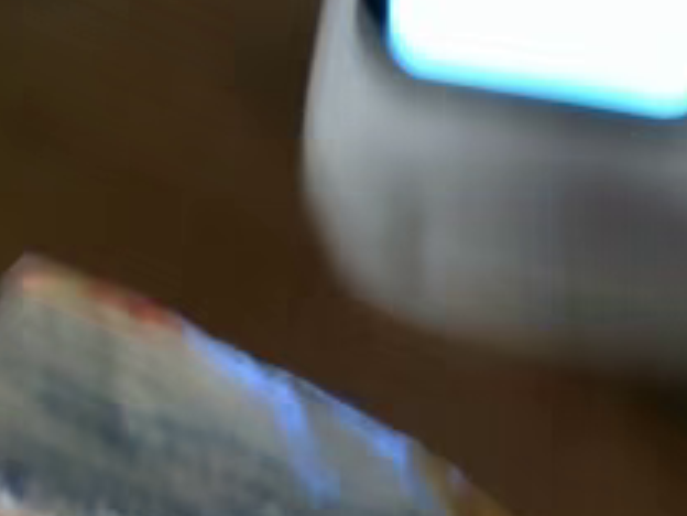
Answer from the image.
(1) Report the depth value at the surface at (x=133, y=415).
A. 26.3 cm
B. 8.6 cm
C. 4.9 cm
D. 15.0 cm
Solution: B. 8.6 cm
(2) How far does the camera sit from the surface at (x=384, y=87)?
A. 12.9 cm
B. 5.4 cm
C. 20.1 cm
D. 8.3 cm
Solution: C. 20.1 cm
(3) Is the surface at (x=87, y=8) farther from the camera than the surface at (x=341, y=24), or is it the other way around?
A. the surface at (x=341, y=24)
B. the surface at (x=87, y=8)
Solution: B. the surface at (x=87, y=8)
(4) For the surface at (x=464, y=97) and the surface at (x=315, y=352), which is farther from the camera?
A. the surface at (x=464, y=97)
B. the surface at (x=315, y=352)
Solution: B. the surface at (x=315, y=352)
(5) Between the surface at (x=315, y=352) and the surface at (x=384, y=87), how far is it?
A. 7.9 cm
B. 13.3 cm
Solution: A. 7.9 cm
